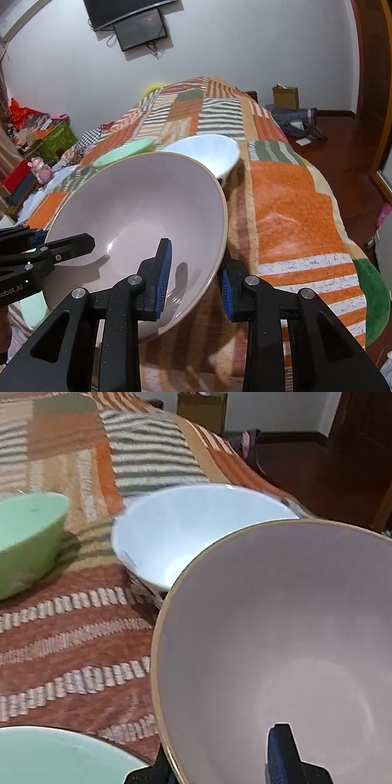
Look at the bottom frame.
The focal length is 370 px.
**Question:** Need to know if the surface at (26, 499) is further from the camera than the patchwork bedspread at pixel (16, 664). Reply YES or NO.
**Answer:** YES

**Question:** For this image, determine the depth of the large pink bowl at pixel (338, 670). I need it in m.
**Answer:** 0.165m, roughly.

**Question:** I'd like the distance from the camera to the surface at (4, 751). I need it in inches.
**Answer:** Depth: 6.0in.

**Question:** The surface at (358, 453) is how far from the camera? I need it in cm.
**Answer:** I'd estimate 202.3cm.

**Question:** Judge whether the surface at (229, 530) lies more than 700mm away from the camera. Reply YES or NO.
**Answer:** NO

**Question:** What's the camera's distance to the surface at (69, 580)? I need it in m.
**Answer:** Looks like 0.279m.

